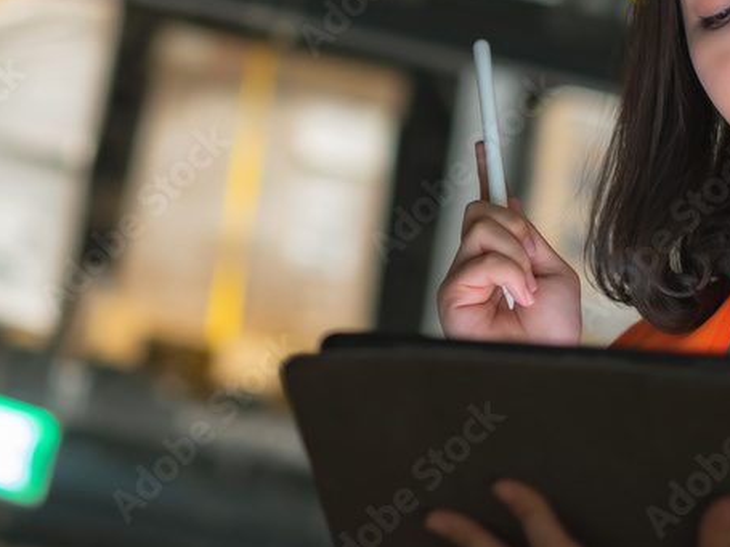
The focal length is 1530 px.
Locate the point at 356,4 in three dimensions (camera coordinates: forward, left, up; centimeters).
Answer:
(361, 2, 64)

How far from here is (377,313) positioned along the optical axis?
7836 millimetres

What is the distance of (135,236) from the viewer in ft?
24.9

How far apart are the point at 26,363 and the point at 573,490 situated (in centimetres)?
647

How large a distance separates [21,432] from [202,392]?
3.35 feet

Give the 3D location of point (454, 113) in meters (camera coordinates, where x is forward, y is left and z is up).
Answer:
(7.77, -0.45, 0.81)

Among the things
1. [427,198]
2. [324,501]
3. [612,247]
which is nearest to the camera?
[324,501]

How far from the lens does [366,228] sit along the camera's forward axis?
26.2 feet

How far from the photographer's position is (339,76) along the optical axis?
8049mm

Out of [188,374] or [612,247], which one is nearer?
[612,247]

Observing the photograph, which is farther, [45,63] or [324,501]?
[45,63]

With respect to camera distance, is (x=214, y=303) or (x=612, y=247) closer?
(x=612, y=247)

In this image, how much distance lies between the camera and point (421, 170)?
803 cm

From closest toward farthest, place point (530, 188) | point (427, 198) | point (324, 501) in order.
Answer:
point (324, 501)
point (530, 188)
point (427, 198)

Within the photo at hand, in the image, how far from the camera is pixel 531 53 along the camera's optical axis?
11.8 ft

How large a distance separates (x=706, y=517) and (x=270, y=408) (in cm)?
671

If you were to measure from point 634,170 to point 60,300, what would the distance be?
597 cm

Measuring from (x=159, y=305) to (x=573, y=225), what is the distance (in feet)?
7.30

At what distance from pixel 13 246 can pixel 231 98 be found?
1.38 meters

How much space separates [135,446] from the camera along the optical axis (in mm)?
7830

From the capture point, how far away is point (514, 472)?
107 cm

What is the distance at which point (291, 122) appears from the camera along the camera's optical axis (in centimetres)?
788

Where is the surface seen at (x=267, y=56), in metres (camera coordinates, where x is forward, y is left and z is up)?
(7.92, 0.51, 1.13)
